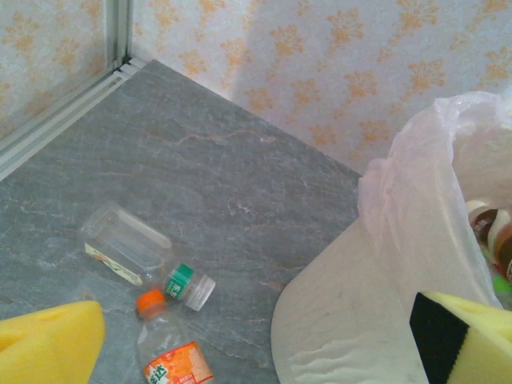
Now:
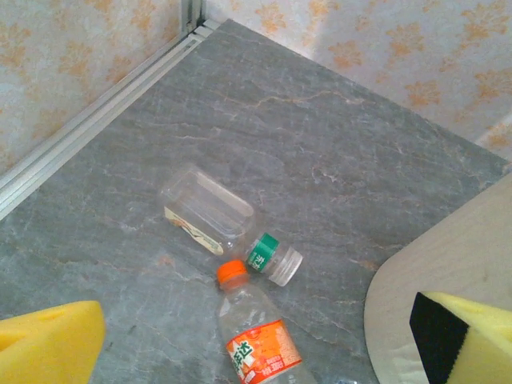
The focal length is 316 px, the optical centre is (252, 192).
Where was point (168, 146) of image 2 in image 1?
[90, 181]
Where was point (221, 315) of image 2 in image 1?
[139, 342]
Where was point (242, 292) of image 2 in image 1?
[160, 319]
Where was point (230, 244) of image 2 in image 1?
[148, 275]
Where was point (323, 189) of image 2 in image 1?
[238, 219]
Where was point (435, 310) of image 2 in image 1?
on the gripper
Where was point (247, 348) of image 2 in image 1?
[162, 370]
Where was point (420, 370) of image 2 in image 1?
[307, 372]
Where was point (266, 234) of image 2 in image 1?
[182, 265]
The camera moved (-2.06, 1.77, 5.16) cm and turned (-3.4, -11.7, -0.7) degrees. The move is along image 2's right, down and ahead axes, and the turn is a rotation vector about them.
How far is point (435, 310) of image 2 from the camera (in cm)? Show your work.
In image 1: it moves with the camera, so can't triangulate
Estimated depth ≈ 8.1 cm
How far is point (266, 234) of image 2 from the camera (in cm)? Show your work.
In image 1: (182, 265)
Lens distortion: small
Without the rotation = (182, 265) rotated by (3.4, 11.7, 0.7) degrees = (247, 244)
Shift in x = 247 - 266 = -19 px
Pixels from centre = 247 - 252 = -5 px
Depth = (focal length * move right - pixels from centre * move ahead) / shift = (316 * (-2.06) - (-5) * 5.16) / (-19) = (-650.96 - (-25.8)) / (-19) = -625.16 / (-19) = 32.9 cm
